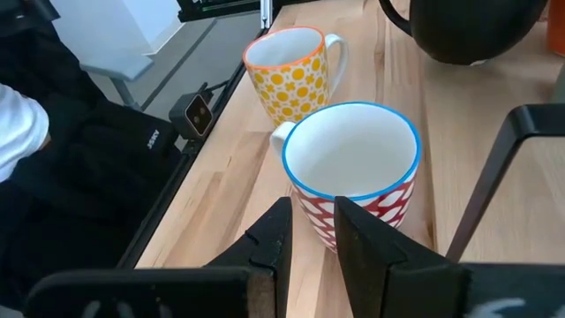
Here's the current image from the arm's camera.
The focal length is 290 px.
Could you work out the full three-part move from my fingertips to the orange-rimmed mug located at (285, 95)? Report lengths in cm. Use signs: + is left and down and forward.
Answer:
1.2, -1.4, 19.8
